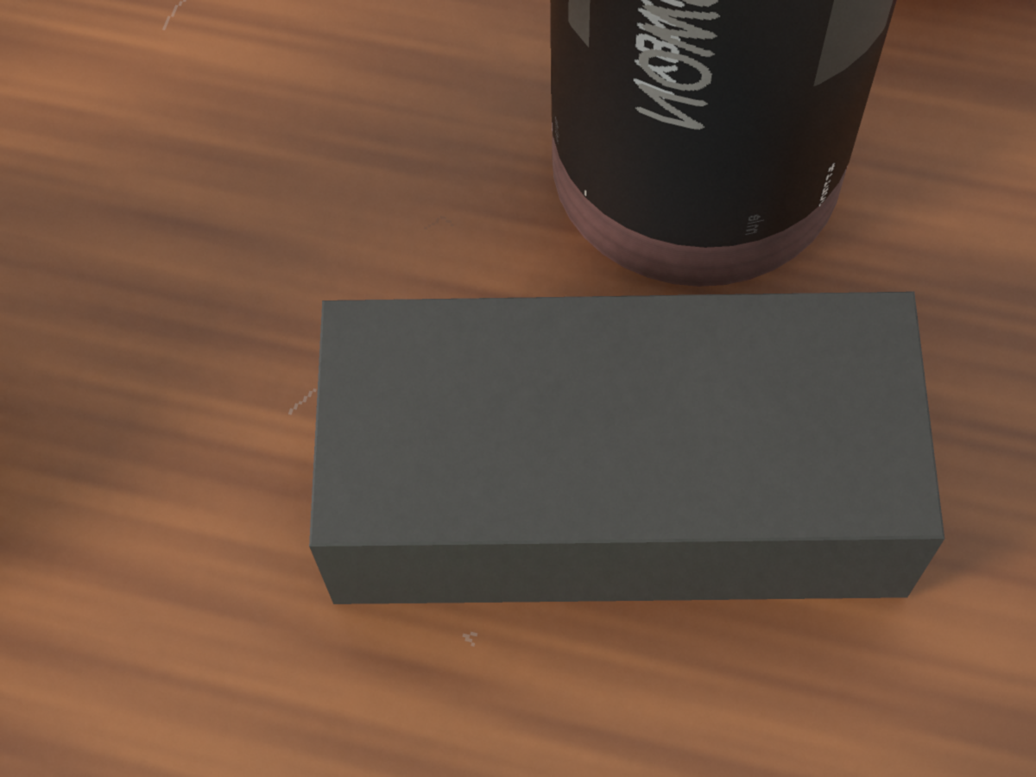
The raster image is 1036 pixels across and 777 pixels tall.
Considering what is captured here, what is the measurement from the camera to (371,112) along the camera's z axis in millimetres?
329

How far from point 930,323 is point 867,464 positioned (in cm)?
5.6

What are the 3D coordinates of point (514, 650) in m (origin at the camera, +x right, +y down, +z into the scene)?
(-0.001, 0.045, 0.280)

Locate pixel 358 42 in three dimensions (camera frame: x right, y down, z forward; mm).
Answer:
(-33, -72, 336)

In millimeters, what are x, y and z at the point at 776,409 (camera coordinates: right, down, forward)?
(42, 3, 265)

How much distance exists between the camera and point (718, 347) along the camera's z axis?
27.0 centimetres

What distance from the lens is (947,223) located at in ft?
1.032

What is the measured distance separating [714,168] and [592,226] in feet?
0.134

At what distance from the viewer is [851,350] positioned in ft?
0.882

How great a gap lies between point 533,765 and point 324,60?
15.1 centimetres

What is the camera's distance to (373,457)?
26.3cm

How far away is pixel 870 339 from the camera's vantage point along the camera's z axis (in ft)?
0.884

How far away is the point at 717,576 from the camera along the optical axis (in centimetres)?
27.1

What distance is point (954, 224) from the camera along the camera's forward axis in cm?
31.4

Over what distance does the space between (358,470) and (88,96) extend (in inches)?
4.70

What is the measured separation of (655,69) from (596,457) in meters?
0.062

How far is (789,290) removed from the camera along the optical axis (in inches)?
12.17

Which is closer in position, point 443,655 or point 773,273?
point 443,655

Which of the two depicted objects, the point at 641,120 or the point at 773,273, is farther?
the point at 773,273

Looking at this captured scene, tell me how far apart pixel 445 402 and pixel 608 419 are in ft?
0.088
